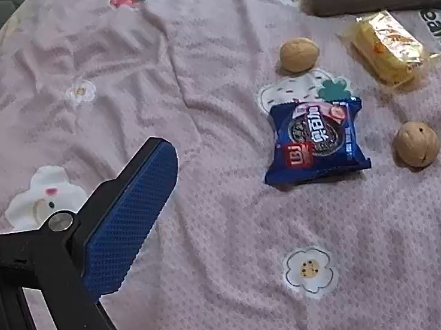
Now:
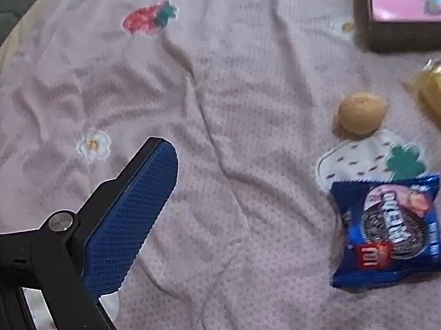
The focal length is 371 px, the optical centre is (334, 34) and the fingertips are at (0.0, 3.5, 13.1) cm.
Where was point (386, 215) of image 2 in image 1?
[310, 122]
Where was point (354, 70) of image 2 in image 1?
[298, 27]
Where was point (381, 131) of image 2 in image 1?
[315, 69]
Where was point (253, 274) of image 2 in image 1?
[200, 173]
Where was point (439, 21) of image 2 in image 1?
out of view
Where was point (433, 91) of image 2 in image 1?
[359, 37]
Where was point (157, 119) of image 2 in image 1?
[135, 69]
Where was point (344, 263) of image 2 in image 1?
[274, 162]
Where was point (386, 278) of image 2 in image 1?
[309, 175]
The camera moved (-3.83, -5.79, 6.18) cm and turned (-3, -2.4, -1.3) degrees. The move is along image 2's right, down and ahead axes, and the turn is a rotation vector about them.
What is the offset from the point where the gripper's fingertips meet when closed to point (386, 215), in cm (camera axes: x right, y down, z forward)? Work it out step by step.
Same point in image 1: (310, 122)
Lens distortion: too large to triangulate
Depth by eye ≈ 19.7 cm
Right of the camera ≈ 3.0 cm
Down from the camera ≈ 10.6 cm
Offset = (right, down, depth) − fingertips = (3.0, 10.6, 19.7) − (0.0, 3.5, 13.1) = (3.0, 7.1, 6.6) cm
Between the fingers? no
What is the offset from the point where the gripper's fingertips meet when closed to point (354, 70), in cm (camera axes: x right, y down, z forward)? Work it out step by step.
Same point in image 1: (298, 27)
Lens distortion: small
Without the rotation = (298, 27) rotated by (3, 2.4, 1.3) degrees = (314, 7)
Shift in y = 7 − 70 = -63 px
Pixels from centre = 7 − 34 = -27 px
Depth = (focal length × move down − pixels from centre × move ahead) / shift = (371 × (-5.79) − (-27) × 6.18) / (-63) = (-2148.09 − (-166.86)) / (-63) = -1981.23 / (-63) = 31.4 cm
Right of the camera = (x − centre x) × depth / focal length = (354 − 334) × 31.4 / 371 = 1.7 cm
Down from the camera = (y − centre y) × depth / focal length = (70 − 34) × 31.4 / 371 = 3.0 cm
Offset = (right, down, depth) − fingertips = (1.7, 3.0, 31.4) − (0.0, 3.5, 13.1) = (1.7, -0.5, 18.3) cm
Between the fingers? no
